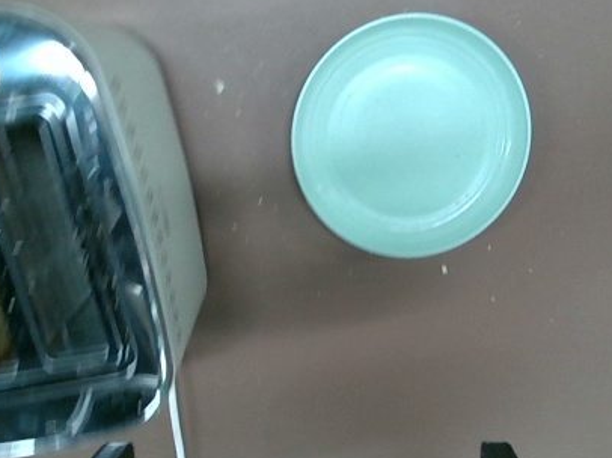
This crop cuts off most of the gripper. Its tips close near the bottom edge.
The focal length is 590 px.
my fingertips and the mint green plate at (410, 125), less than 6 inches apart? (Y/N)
N
